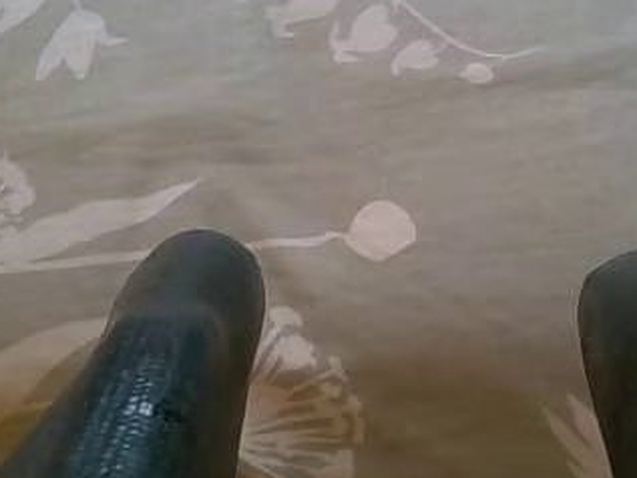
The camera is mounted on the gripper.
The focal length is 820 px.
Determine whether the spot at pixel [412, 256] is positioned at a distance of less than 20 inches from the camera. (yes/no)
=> yes
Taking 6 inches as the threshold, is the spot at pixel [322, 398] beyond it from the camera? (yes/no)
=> yes
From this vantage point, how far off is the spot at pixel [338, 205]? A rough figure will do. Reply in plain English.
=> The spot at pixel [338, 205] sits 10 inches from the camera.
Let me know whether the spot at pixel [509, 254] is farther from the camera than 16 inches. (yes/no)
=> no
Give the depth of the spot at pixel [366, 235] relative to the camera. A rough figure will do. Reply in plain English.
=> The camera sees the spot at pixel [366, 235] at a depth of 10 inches.
